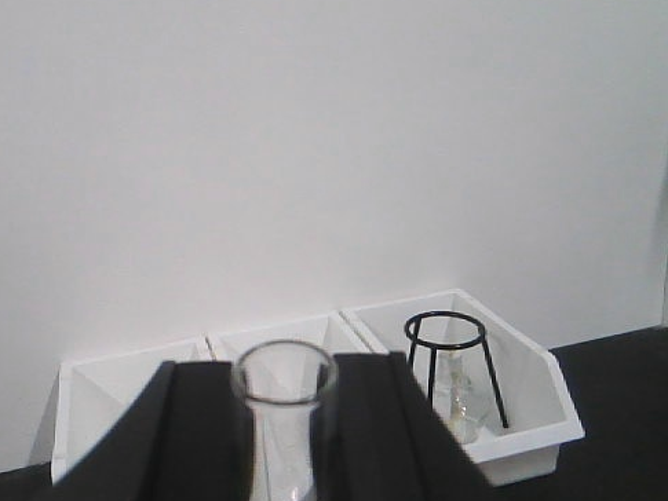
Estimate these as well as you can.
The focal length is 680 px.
distance camera the point at (409, 475)
[centimeters] Roughly 8.6 cm
distance camera the point at (214, 91)
[centimeters] Roughly 68.3 cm
distance camera the point at (336, 37)
[centimeters] Roughly 70.9 cm
distance camera the point at (502, 270)
[centimeters] Roughly 88.0 cm
distance camera the point at (511, 414)
[centimeters] Roughly 75.6 cm
distance camera the point at (416, 300)
[centimeters] Roughly 84.6 cm
